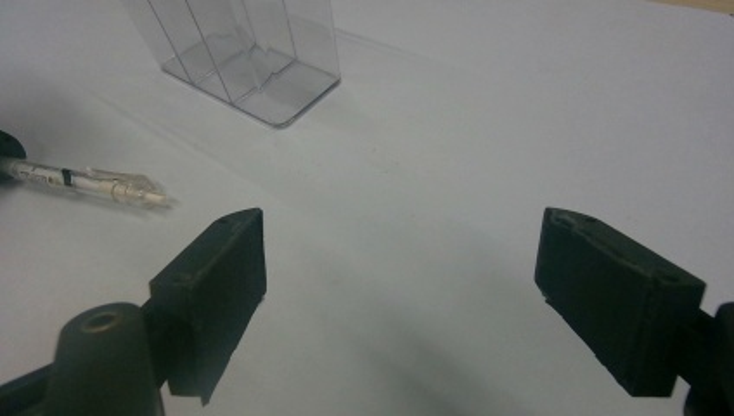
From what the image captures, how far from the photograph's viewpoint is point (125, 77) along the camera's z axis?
0.276 m

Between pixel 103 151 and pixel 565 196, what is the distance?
0.850 ft

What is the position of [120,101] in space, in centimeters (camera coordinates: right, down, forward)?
(-16.9, -7.3, 25.7)

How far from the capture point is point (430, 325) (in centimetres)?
14.6

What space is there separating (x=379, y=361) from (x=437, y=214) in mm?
72

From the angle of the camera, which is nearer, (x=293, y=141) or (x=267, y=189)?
(x=267, y=189)

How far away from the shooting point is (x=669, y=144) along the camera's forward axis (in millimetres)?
194

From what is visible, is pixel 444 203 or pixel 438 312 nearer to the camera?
pixel 438 312

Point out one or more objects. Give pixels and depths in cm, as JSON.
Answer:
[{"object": "organiser", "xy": [243, 58], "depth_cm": 20.4}, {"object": "pen", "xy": [92, 184], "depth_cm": 19.8}]

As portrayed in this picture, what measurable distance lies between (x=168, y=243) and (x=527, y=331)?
0.162 metres

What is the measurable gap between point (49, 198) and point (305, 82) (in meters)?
0.158

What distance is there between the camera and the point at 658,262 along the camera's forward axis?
0.223 feet

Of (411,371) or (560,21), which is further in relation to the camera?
(560,21)

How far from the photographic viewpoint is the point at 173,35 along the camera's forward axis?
223 mm

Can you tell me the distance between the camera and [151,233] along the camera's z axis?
0.184 meters

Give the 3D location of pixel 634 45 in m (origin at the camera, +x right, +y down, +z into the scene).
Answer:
(0.179, -0.108, 0.249)

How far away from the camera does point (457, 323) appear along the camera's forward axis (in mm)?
146

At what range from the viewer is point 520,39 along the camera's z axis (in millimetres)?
265
